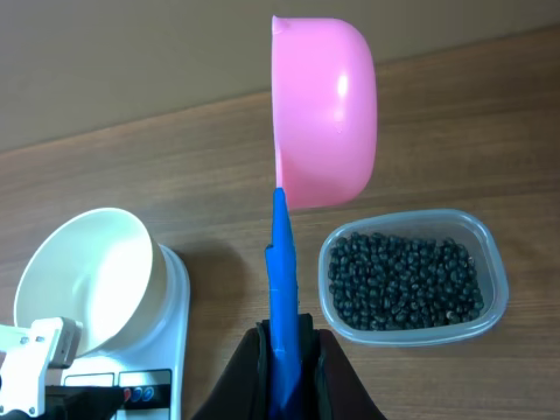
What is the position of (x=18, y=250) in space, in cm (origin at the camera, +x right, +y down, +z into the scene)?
(-40.8, 6.3, 59.9)

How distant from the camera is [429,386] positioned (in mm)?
354

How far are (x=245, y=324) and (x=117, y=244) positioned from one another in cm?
18.7

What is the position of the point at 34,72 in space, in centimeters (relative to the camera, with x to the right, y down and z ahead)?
(-37.3, -20.9, 58.2)

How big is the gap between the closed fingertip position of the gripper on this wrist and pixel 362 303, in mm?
263

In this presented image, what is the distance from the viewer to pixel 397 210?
0.446 metres

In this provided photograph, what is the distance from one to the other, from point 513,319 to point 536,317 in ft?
0.065

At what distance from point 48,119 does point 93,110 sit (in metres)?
0.089

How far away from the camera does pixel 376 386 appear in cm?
36.7

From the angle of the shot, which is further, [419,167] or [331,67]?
[419,167]

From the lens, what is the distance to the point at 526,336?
1.144 feet

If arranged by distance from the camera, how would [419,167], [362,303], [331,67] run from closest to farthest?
[331,67] → [362,303] → [419,167]

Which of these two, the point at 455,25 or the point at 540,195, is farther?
the point at 455,25

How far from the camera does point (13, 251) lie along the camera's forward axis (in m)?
0.601

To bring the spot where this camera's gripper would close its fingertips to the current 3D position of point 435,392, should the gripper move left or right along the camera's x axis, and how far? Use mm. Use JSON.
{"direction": "right", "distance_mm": 144}

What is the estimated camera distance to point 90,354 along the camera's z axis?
0.369m

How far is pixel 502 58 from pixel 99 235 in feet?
1.889

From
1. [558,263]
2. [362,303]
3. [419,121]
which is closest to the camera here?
[362,303]

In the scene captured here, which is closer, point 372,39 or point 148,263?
point 148,263

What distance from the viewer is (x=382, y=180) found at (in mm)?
471

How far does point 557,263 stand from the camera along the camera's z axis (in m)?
0.369

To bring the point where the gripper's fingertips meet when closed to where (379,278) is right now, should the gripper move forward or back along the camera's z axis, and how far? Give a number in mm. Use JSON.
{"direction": "forward", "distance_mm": 262}

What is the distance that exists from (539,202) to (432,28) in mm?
279

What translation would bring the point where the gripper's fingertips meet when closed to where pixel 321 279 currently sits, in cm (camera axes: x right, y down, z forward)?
(3.7, 3.1, 26.3)

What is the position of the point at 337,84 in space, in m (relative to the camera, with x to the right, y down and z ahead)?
(0.018, -0.038, 0.115)

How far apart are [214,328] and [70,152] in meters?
0.444

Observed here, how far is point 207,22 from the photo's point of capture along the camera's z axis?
0.510 m
